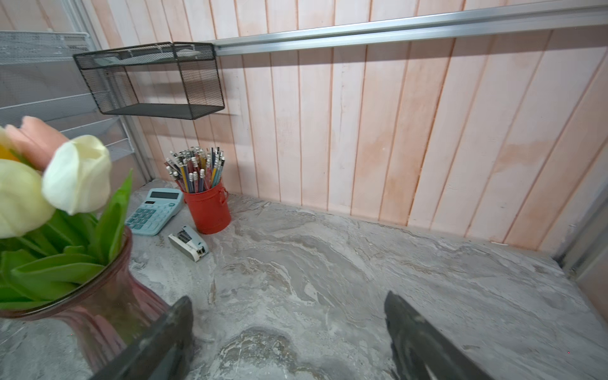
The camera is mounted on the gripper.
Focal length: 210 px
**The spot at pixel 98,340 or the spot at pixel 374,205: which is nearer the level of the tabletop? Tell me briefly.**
The spot at pixel 374,205 is lower.

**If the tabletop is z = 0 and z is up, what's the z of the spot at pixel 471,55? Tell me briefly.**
It's 32.6 centimeters up.

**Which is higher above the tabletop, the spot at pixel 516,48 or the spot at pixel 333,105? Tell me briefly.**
The spot at pixel 516,48 is higher.

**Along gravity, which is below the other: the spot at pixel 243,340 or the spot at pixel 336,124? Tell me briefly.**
It's the spot at pixel 243,340.

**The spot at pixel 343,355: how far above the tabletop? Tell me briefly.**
Its height is 0.0 centimeters.

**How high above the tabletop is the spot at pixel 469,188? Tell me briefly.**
It's 10.4 centimeters up.

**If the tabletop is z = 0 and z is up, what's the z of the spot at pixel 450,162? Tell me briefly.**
Its height is 15.2 centimeters.

